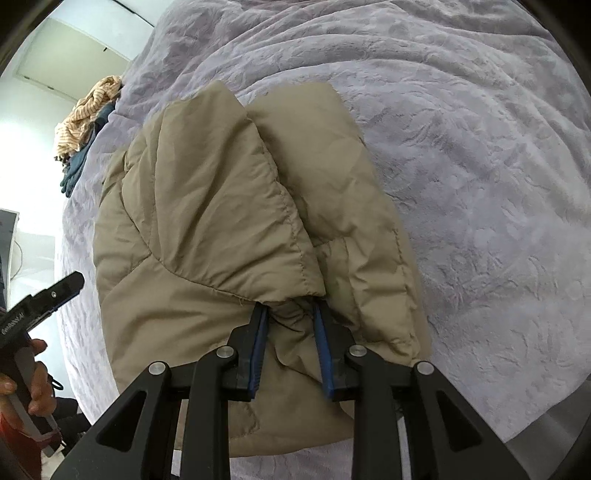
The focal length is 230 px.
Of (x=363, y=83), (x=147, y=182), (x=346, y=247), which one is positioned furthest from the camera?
(x=363, y=83)

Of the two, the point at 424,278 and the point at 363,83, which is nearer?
the point at 424,278

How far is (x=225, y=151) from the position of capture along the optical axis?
0.395ft

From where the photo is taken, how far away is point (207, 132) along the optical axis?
119 mm

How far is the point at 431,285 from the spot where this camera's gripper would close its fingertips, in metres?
0.105

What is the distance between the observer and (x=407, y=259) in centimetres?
10.3

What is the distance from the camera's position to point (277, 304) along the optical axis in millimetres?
111

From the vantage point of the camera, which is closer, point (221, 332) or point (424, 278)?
point (221, 332)

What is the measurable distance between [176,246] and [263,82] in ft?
0.899

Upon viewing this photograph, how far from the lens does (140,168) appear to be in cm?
13.7

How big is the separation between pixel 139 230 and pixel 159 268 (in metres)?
0.034

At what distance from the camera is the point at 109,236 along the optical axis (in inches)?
5.54

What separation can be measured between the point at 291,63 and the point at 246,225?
28.3cm

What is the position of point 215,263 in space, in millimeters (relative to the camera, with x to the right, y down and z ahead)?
(-40, 6, 117)

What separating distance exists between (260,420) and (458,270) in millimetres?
166

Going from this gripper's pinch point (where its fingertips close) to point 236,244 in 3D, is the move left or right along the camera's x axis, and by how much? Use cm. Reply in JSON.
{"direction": "left", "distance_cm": 2.9}

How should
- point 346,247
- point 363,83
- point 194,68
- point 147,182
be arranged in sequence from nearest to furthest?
point 346,247 → point 147,182 → point 363,83 → point 194,68

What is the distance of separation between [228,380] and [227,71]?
451 mm

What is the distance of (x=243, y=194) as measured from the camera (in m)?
0.116

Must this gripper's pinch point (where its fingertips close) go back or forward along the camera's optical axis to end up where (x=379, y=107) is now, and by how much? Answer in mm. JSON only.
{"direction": "forward", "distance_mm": 59}

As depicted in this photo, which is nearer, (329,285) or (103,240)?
(329,285)

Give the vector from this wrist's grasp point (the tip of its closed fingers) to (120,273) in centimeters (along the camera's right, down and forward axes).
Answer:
(-12.5, -2.1, 0.3)

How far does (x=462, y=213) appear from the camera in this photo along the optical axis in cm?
14.2

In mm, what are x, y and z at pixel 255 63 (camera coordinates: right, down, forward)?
(-56, -306, 271)

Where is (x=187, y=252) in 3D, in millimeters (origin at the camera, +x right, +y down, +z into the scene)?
(-58, 0, 119)

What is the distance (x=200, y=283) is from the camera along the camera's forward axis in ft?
0.393

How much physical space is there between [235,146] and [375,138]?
0.457ft
